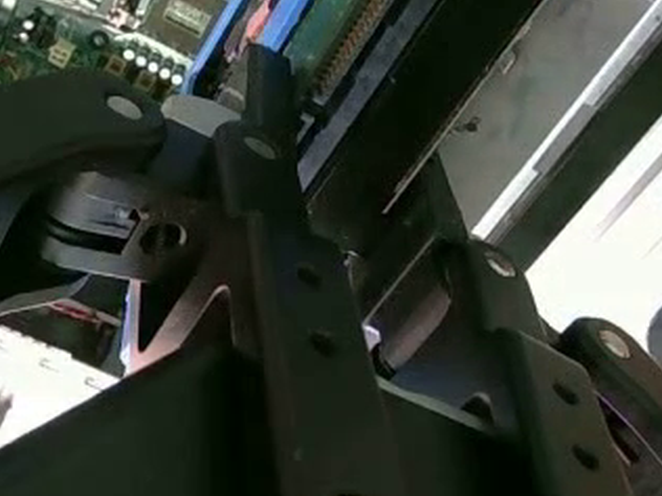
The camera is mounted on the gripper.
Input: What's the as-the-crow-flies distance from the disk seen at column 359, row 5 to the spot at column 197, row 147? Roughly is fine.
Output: I get 0.04 metres.
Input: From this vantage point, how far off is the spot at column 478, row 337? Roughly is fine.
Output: Roughly 0.11 metres from the viewpoint.
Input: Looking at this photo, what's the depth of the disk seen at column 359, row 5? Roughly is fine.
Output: It's about 0.13 metres away.
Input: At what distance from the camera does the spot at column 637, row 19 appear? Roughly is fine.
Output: 0.30 metres or so.
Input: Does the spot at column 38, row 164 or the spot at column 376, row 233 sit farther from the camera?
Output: It's the spot at column 376, row 233.
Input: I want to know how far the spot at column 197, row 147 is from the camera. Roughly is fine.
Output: Roughly 0.12 metres.
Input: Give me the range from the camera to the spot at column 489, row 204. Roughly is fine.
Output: 0.34 metres from the camera.
